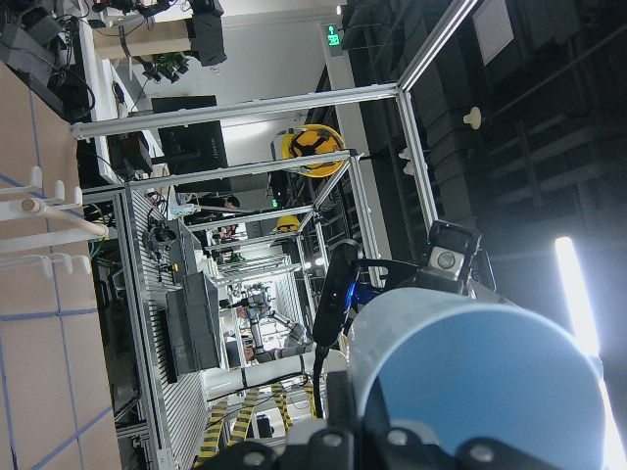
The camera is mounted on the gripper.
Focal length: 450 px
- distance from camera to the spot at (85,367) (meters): 0.99
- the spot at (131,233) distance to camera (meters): 1.73
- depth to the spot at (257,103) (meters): 1.24
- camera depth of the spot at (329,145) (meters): 1.99
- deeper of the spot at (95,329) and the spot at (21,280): spot at (95,329)
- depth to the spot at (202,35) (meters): 1.98
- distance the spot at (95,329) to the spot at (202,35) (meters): 1.41
